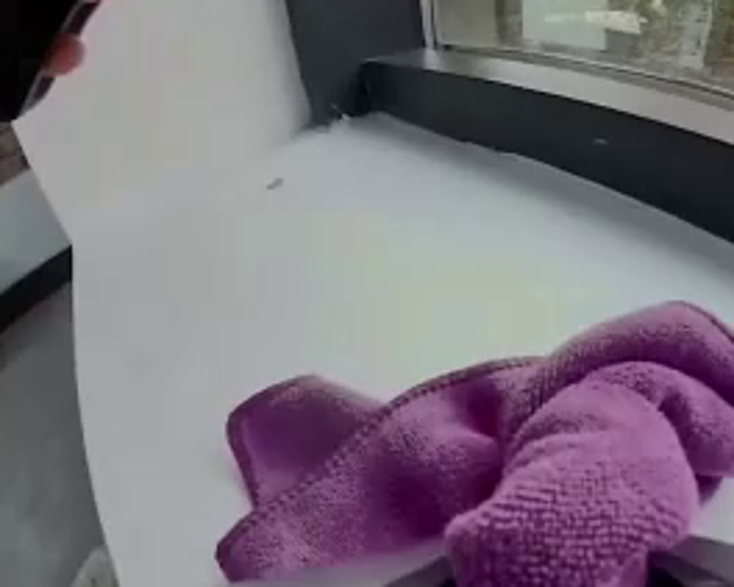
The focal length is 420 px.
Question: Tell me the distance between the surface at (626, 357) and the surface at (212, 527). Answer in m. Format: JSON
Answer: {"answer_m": 0.157}

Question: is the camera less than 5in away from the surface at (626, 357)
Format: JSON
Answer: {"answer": true}

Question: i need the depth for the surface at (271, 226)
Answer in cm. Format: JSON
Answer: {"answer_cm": 30.3}

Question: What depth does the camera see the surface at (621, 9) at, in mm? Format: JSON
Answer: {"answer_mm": 240}

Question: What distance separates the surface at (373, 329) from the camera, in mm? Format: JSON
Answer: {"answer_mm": 199}

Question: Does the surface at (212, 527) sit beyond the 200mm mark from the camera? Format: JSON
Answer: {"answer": false}

